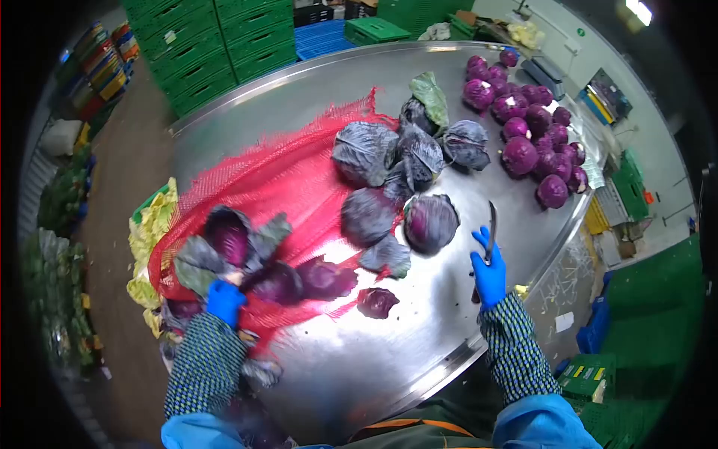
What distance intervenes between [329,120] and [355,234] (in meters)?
0.373

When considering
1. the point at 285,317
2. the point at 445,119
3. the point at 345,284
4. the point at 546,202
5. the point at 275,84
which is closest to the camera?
the point at 285,317

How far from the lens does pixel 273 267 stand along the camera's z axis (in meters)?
0.437

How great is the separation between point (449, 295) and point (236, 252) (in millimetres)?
520

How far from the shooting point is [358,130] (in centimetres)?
46.4

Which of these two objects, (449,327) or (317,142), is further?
(317,142)

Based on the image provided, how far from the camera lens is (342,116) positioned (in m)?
0.648

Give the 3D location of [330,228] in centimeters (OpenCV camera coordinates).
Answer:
(-8.6, 1.4, 51.9)

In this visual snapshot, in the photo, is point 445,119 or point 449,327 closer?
point 449,327

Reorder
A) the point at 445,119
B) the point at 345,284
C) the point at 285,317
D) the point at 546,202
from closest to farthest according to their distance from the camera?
the point at 285,317 < the point at 345,284 < the point at 445,119 < the point at 546,202

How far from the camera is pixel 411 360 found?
453mm

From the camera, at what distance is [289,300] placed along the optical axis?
0.438 m

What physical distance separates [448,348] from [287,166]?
0.613 metres

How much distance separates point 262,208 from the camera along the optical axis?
523 mm

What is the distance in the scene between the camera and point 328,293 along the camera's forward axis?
1.467 ft

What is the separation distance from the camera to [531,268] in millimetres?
562

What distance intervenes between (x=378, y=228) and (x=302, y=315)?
23.8 cm

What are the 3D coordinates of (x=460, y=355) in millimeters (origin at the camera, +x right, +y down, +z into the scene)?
(234, 336, 471)

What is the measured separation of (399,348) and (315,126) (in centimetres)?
62.0

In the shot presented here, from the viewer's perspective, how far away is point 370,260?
50.1 centimetres

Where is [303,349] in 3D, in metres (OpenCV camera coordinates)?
(-0.140, 0.277, 0.431)

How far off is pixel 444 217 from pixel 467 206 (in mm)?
201

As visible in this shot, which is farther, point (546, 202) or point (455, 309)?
point (546, 202)
